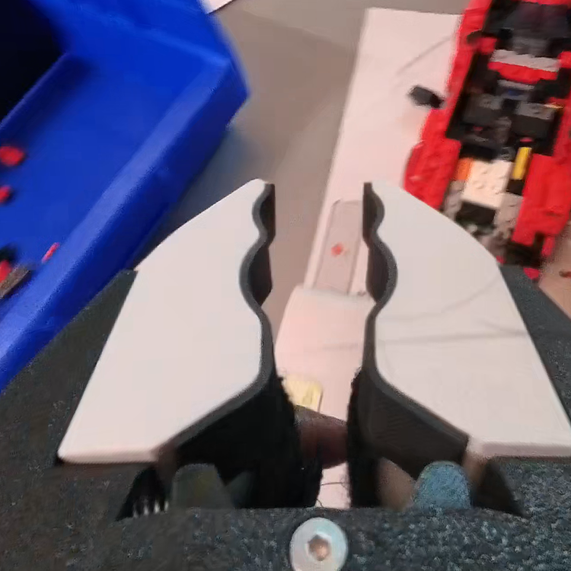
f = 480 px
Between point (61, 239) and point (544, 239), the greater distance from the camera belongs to point (61, 239).
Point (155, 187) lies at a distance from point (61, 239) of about 8 cm.
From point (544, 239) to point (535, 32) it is 11 cm.
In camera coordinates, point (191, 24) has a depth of 20 cm.
